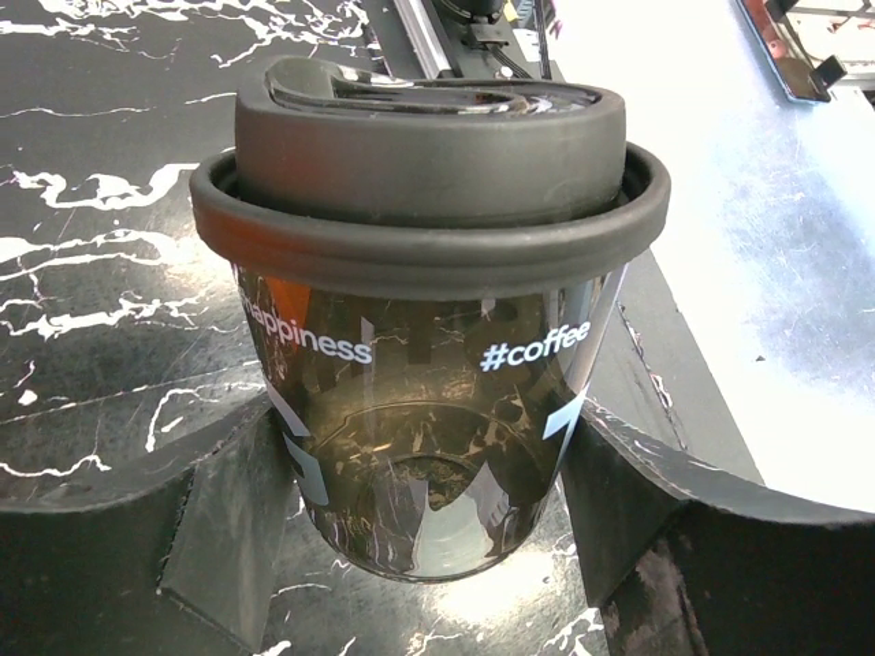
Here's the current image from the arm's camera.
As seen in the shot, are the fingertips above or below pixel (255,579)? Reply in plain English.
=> In the shot, the fingertips are above pixel (255,579).
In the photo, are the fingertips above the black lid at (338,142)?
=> No.
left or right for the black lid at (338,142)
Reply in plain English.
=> With the gripper as reference, the black lid at (338,142) sits to the left.
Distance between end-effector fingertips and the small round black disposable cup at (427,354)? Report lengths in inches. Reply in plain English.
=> Measured at the fingertips, my distance to the small round black disposable cup at (427,354) is 2.6 in.
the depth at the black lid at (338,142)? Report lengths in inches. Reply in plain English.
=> Measured from the camera, the black lid at (338,142) is 2.8 in away.
